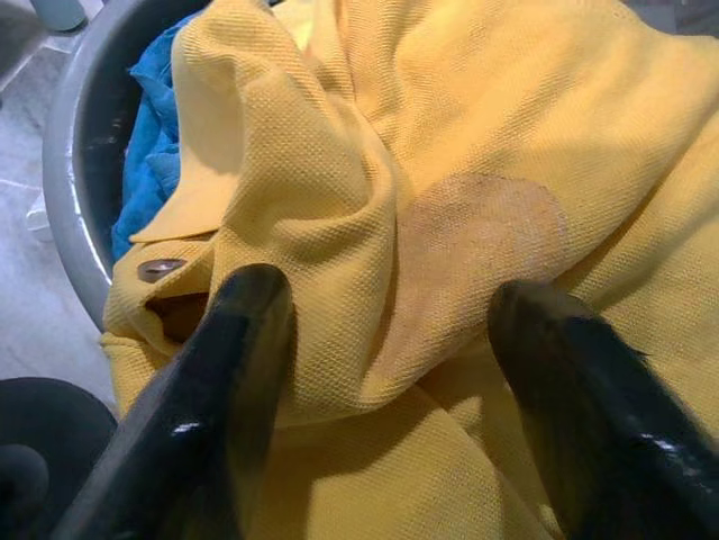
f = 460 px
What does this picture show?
Two dark gripper fingers reach over a yellow garment with a brownish stain, which lies in a grey tub along with some blue cloth.
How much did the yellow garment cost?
The photo doesn't show what it cost, so I can't tell.
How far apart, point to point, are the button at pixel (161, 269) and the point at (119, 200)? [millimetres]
96
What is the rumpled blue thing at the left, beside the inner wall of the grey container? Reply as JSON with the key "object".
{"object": "blue cloth"}
